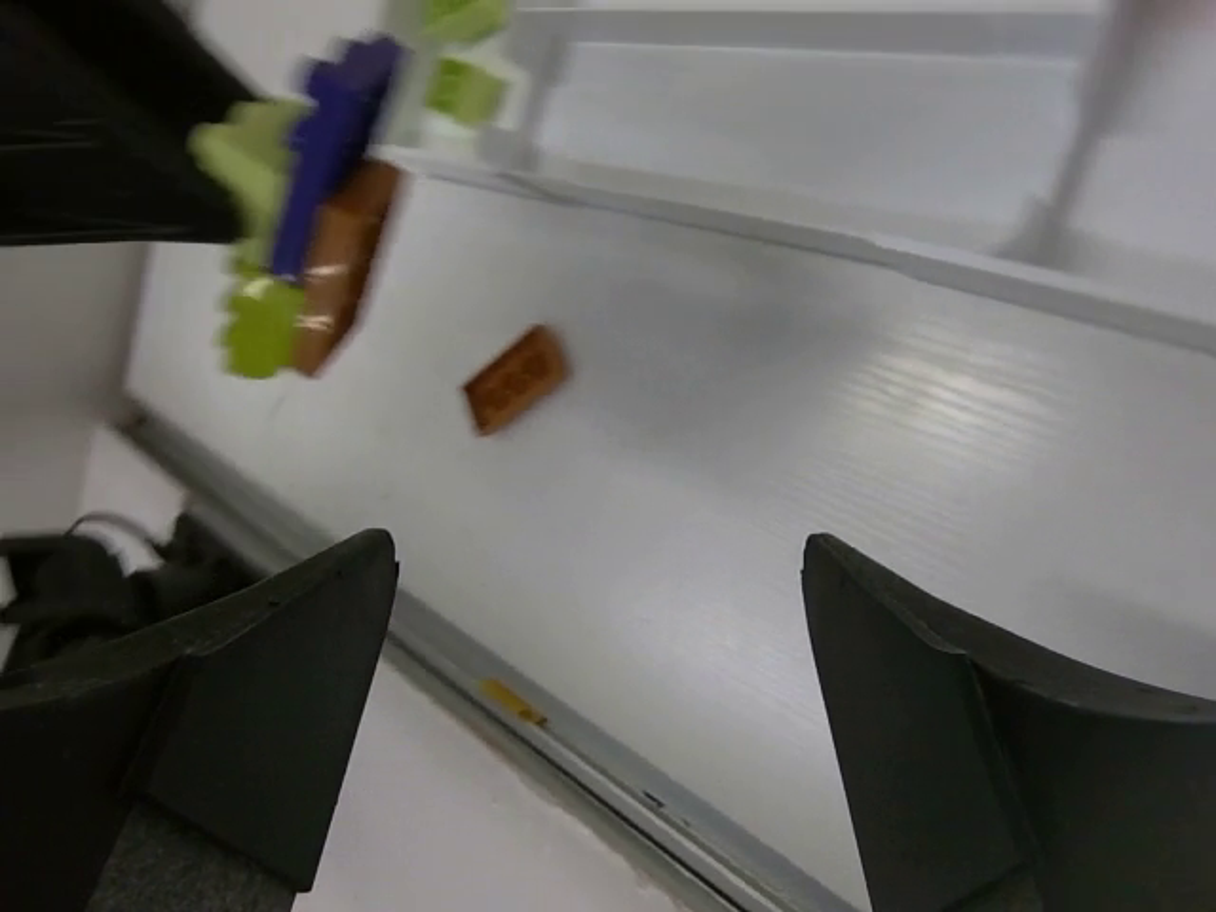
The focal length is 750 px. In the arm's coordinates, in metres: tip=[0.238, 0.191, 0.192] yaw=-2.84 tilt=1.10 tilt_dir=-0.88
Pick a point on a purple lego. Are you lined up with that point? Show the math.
Purple lego: at (348, 90)
Where the gripper would land if lowered straight down: (880, 535)
Error right in the image ≈ -0.053 m
Error up in the image ≈ 0.103 m
Image right, in the arm's axes = (cos(yaw), sin(yaw)) = (cos(-2.84), sin(-2.84)) = (-0.955, -0.297)
Image up, in the arm's axes = (-sin(yaw), cos(yaw)) = (0.297, -0.955)
Move = error right · image right + error up · image up = -0.053 · (-0.955, -0.297) + 0.103 · (0.297, -0.955) = (0.081, -0.083) m
New position = tip + move = (0.238, 0.191) + (0.081, -0.083) = (0.319, 0.108) m
Distance to move = √(0.081² + (-0.083)²) = 0.116 m
Lined up (within 0.02 m)? 0.116 ≥ 0.02, so no
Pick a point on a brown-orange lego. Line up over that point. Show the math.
Brown-orange lego: at (529, 369)
Where the gripper would land if lowered straight down: (880, 535)
Error right in the image ≈ -0.175 m
Error up in the image ≈ 0.084 m
Image right, in the arm's axes = (cos(yaw), sin(yaw)) = (cos(-2.84), sin(-2.84)) = (-0.955, -0.297)
Image up, in the arm's axes = (-sin(yaw), cos(yaw)) = (0.297, -0.955)
Move = error right · image right + error up · image up = -0.175 · (-0.955, -0.297) + 0.084 · (0.297, -0.955) = (0.192, -0.028) m
New position = tip + move = (0.238, 0.191) + (0.192, -0.028) = (0.430, 0.163) m
Distance to move = √(0.192² + (-0.028)²) = 0.194 m
Lined up before moving (within 0.02 m)? 0.194 ≥ 0.02, so no
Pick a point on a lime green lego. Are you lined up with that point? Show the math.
Lime green lego: at (466, 94)
Where the gripper would land if lowered straight down: (880, 535)
Error right in the image ≈ -0.206 m
Error up in the image ≈ 0.237 m
Image right, in the arm's axes = (cos(yaw), sin(yaw)) = (cos(-2.84), sin(-2.84)) = (-0.955, -0.297)
Image up, in the arm's axes = (-sin(yaw), cos(yaw)) = (0.297, -0.955)
Move = error right · image right + error up · image up = -0.206 · (-0.955, -0.297) + 0.237 · (0.297, -0.955) = (0.267, -0.165) m
New position = tip + move = (0.238, 0.191) + (0.267, -0.165) = (0.505, 0.026) m
Distance to move = √(0.267² + (-0.165)²) = 0.314 m
Lined up (within 0.02 m)? 0.314 ≥ 0.02, so no
